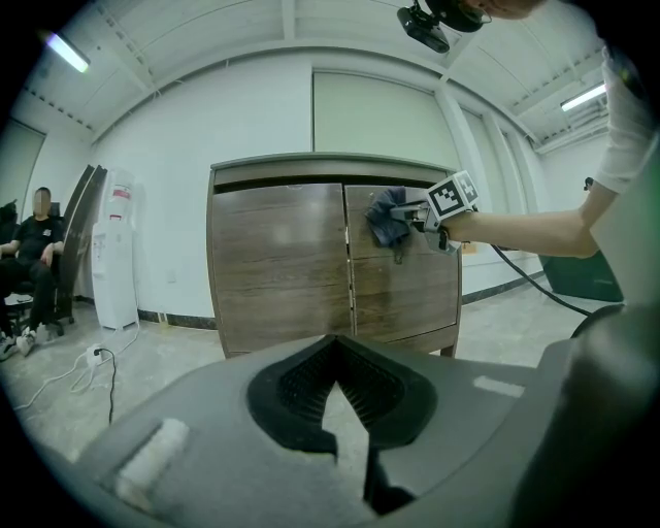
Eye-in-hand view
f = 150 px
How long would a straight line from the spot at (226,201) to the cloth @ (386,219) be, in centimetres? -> approx 42.1 centimetres
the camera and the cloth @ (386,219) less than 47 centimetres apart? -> yes
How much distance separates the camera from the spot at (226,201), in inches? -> The camera is 13.8 inches from the spot at (226,201).
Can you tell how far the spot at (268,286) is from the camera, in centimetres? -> Approximately 37.0 centimetres.
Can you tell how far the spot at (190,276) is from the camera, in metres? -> 0.826 metres, roughly.
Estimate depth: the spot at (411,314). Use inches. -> The camera is 15.9 inches from the spot at (411,314).
